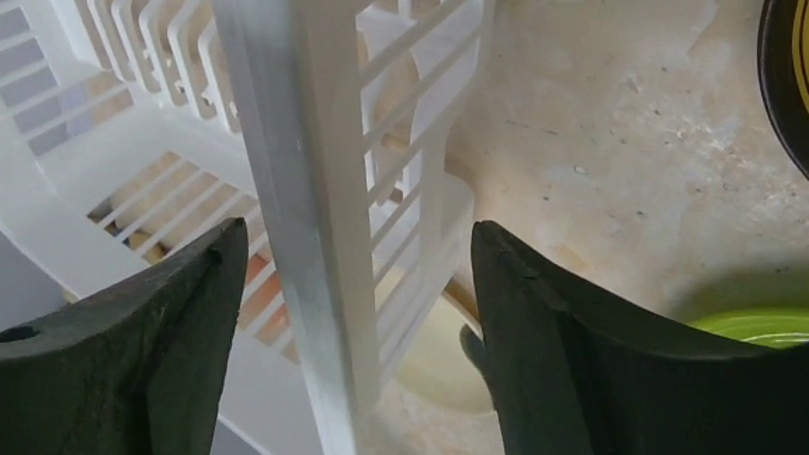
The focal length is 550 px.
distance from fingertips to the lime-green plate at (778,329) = 0.169 m
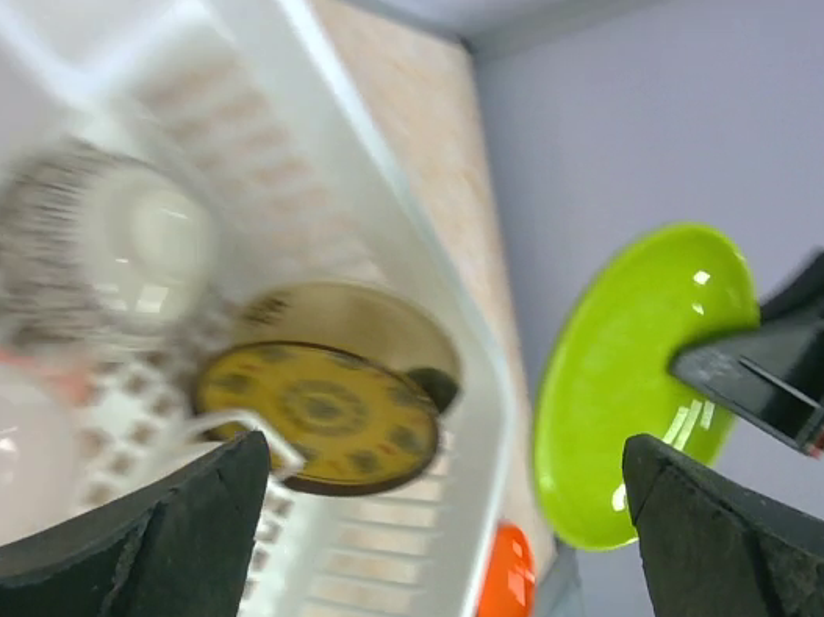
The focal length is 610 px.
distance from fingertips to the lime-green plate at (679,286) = 0.169 m
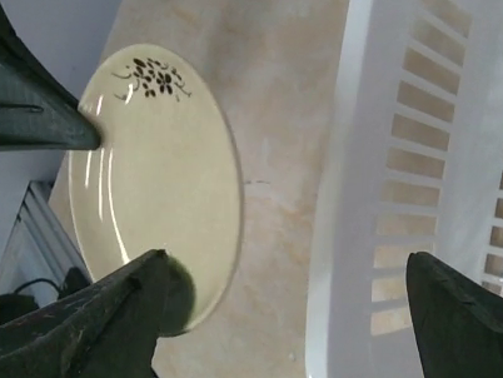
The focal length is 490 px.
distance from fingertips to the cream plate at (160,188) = 0.133 m
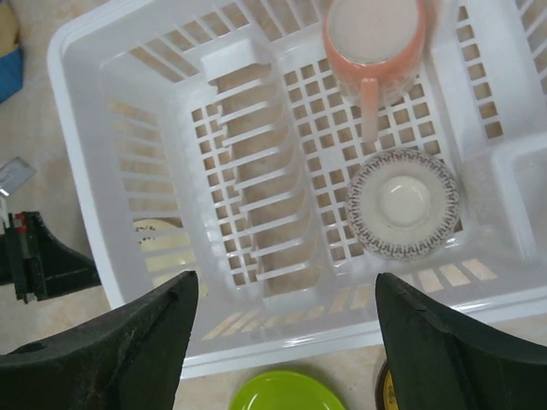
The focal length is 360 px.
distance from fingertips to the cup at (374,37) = 0.228 m
